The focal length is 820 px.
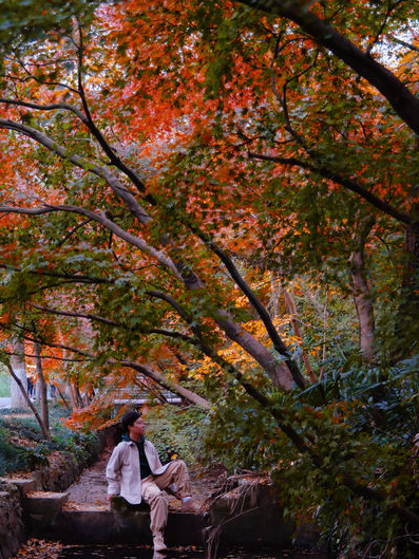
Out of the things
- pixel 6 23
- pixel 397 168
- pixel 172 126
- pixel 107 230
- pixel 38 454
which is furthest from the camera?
pixel 38 454

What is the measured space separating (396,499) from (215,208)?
7.89ft

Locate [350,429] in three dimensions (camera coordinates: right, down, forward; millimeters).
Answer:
(987, 1047, 5851)

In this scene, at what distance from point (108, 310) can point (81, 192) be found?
95.1 inches

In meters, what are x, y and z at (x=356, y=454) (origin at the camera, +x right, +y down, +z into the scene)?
(0.90, 1.08, 5.17)

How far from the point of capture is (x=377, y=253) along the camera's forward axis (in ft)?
24.8

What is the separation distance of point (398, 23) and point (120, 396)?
10362 millimetres

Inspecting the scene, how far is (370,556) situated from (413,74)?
4.27 m

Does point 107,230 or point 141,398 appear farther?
point 141,398

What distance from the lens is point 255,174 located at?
6.26m

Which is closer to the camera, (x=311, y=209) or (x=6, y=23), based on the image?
(x=6, y=23)

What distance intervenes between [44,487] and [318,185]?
828cm

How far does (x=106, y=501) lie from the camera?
12.8 meters

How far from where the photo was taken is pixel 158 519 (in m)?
9.50

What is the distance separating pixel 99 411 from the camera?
47.4 feet

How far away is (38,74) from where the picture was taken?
19.8 feet

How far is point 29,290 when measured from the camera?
241 inches

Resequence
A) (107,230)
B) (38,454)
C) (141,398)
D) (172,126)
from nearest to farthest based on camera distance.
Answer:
(107,230)
(172,126)
(38,454)
(141,398)

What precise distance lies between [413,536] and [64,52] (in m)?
4.84

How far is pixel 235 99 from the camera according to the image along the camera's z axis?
6.74 m

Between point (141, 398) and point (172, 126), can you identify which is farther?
point (141, 398)

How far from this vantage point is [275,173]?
711cm

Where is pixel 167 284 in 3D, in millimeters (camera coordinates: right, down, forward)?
(-442, 54, 8518)
